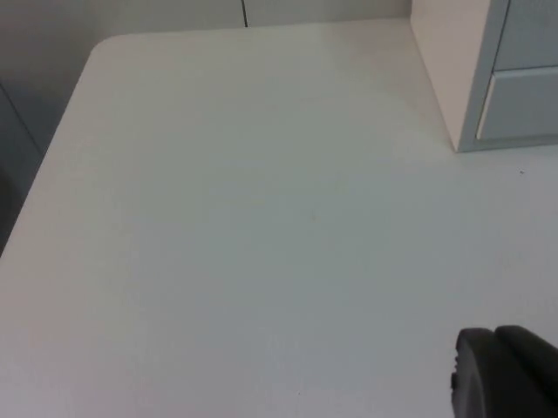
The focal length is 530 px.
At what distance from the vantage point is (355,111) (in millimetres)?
611

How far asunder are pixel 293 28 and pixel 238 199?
0.32 metres

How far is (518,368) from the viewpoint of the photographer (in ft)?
0.32

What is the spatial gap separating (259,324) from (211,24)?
0.47 metres

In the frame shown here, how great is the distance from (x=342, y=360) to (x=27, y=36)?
25.44 inches

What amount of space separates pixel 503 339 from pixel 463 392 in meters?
0.01

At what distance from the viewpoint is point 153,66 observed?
70.1 centimetres

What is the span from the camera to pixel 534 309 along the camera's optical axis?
0.43m

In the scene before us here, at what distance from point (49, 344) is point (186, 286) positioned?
0.12 m

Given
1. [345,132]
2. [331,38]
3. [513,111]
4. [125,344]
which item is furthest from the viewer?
[331,38]

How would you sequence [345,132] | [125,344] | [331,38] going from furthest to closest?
[331,38] > [345,132] > [125,344]

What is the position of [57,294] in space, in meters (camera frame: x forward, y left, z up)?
(0.476, 0.198, -0.067)

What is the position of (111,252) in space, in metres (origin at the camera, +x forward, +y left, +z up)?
(0.502, 0.160, -0.032)

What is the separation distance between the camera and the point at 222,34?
742 millimetres

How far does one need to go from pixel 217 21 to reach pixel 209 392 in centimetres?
52.4

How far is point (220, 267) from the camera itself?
1.580 feet

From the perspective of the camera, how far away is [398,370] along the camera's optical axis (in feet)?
1.33

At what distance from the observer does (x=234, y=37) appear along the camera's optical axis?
73.2cm

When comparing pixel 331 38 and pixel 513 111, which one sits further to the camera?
pixel 331 38

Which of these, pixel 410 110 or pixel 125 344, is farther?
pixel 410 110

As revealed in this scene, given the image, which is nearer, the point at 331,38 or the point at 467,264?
the point at 467,264

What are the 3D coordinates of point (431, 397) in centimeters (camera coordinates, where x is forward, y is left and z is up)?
(39.1, -10.8, -13.0)

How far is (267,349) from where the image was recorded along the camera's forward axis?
42.6 centimetres
